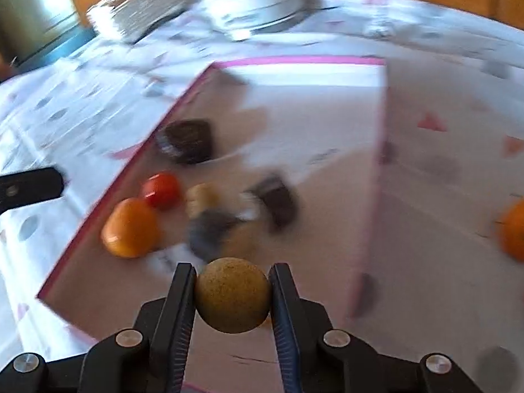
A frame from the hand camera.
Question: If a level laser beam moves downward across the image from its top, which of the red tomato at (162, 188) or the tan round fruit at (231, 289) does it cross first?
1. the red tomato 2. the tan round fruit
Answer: 1

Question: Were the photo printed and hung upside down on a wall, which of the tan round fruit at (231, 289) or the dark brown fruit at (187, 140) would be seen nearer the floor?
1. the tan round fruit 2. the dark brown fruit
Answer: 2

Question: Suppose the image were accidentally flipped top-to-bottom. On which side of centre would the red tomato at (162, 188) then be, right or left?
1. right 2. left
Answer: 2

